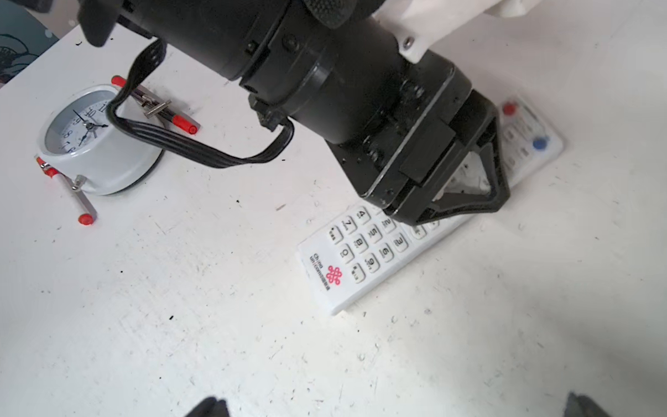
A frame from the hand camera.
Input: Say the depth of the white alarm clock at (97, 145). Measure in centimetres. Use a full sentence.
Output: The photo places the white alarm clock at (97, 145) at a depth of 33.2 cm.
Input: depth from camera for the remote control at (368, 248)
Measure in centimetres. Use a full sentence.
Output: In camera coordinates, the remote control at (368, 248) has a depth of 25.1 cm.
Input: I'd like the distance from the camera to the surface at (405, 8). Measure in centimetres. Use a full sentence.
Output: In camera coordinates, the surface at (405, 8) has a depth of 16.6 cm.
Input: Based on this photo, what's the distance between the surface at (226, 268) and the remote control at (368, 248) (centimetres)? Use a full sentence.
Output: The straight-line distance between the surface at (226, 268) and the remote control at (368, 248) is 11.2 cm.
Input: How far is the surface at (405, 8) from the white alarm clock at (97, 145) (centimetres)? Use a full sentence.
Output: The actual distance between the surface at (405, 8) and the white alarm clock at (97, 145) is close to 27.5 cm.
